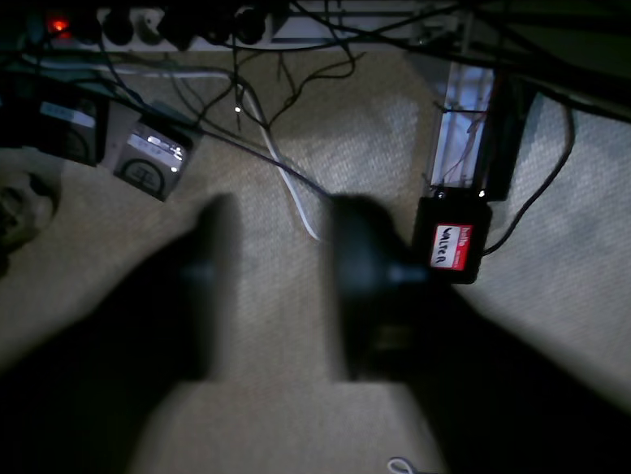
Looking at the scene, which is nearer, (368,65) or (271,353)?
(368,65)

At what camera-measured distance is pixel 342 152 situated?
0.665 meters

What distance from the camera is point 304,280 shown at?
2.485 feet

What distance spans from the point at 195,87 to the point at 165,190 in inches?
6.42

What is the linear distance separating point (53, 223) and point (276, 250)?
39.2cm

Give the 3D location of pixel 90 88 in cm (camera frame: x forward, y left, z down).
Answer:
(61.0, 32.0, -21.1)

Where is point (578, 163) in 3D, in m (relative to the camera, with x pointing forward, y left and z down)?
(0.645, -0.370, -0.104)

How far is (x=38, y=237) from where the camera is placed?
0.746 meters

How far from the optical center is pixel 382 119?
63.7 centimetres

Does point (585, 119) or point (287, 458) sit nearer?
point (585, 119)

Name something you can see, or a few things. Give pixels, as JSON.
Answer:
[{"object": "red-labelled black box", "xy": [451, 245]}, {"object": "power strip", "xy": [282, 24]}]

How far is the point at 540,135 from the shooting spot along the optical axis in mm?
626

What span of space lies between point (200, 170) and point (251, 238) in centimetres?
13.8

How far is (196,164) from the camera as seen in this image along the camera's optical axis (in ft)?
2.233

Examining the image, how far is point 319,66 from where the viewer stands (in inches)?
24.36

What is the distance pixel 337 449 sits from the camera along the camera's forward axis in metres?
0.930

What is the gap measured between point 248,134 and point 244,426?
0.616 m
